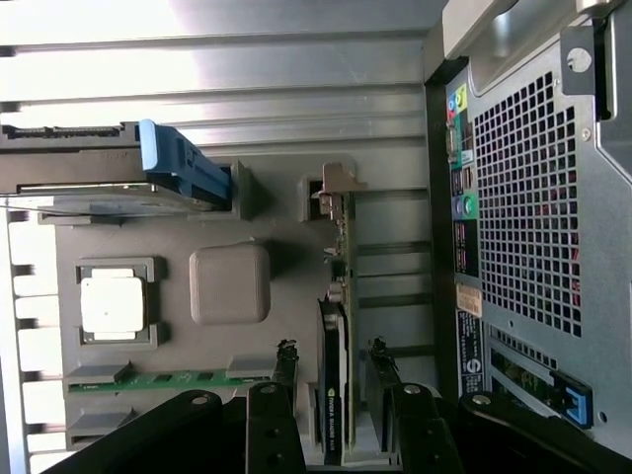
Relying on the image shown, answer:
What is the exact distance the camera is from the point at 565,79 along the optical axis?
0.455ft

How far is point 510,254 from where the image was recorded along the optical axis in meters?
0.204

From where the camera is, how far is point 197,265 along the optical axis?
14.5 centimetres

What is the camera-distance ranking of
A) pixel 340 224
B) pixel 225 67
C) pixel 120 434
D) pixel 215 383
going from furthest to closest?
pixel 225 67 → pixel 215 383 → pixel 340 224 → pixel 120 434

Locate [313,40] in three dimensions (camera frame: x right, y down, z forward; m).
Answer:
(-0.001, -0.149, 0.287)

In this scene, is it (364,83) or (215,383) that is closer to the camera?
(215,383)

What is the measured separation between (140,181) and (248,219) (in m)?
0.150

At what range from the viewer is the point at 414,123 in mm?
290

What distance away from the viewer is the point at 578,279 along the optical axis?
15.4 centimetres

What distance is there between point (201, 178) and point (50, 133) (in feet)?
0.204

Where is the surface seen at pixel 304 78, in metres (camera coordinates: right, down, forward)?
(-0.008, -0.121, 0.288)

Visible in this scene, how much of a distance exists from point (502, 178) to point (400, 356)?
0.151m

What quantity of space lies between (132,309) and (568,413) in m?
0.258

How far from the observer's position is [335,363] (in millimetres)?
213

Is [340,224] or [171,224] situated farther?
[171,224]

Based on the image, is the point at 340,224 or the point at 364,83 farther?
the point at 364,83

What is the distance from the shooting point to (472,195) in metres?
0.244

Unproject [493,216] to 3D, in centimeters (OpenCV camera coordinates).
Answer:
(10.1, -1.4, 21.9)

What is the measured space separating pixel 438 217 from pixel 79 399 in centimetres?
29.3

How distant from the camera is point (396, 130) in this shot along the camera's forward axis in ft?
0.951

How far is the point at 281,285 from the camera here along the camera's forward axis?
287 mm

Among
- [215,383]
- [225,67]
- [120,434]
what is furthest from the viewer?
[225,67]

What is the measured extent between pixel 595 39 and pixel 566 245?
0.078m
